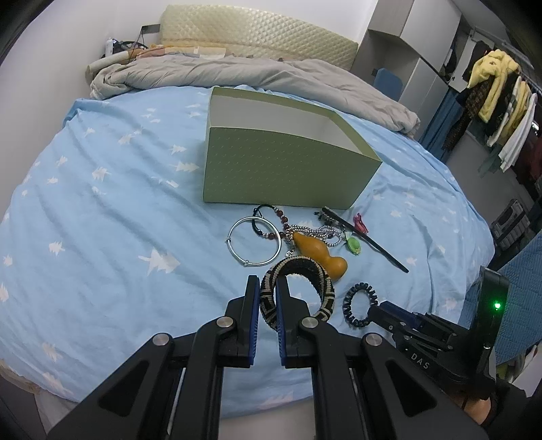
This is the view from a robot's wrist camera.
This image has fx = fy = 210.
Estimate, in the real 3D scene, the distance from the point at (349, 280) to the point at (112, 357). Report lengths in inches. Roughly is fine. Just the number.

11

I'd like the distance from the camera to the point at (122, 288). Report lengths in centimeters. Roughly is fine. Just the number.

17

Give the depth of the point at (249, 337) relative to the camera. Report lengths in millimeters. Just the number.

72

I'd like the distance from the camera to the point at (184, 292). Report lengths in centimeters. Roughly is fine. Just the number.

19

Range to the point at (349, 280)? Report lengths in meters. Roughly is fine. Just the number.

0.24

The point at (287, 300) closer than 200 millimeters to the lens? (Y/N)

Y

